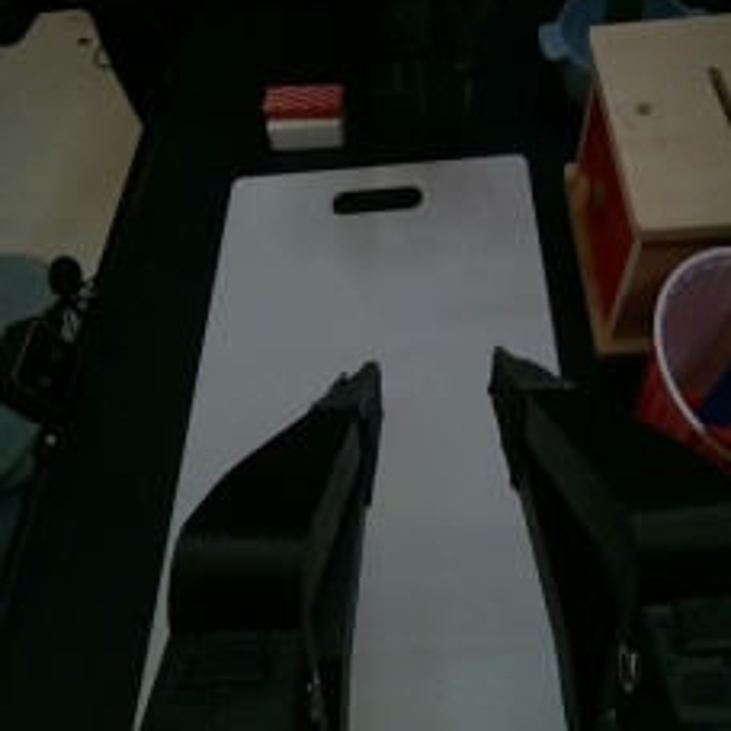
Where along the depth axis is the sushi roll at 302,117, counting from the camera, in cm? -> Looks like 47.5 centimeters.
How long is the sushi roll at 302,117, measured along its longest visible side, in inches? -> About 2.9 inches.
